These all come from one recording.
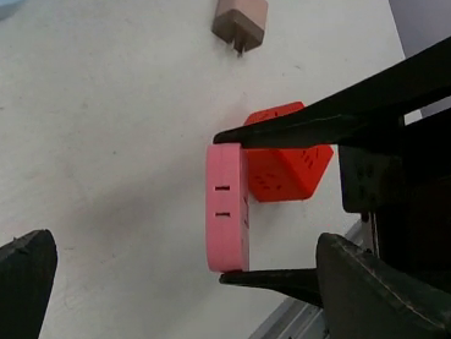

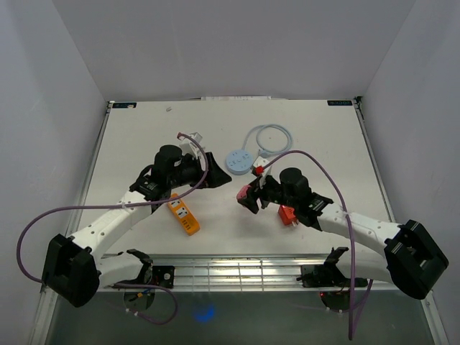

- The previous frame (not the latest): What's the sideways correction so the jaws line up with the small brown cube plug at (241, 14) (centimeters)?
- Probably 3.7 cm right.
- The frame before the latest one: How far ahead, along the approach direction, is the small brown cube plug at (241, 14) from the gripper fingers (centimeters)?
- Estimated 28.7 cm.
